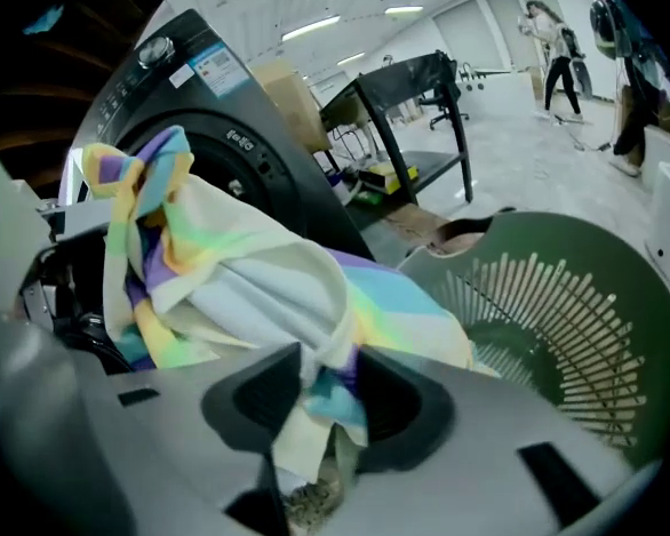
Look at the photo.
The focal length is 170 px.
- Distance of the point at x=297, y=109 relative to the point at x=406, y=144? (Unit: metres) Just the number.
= 2.100
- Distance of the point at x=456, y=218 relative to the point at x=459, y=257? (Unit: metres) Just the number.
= 0.936
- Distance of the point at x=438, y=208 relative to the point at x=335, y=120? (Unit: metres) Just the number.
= 0.852
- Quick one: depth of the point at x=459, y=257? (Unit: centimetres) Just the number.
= 19.2
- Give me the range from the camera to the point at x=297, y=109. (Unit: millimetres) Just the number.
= 642
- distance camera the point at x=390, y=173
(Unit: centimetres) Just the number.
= 70.5
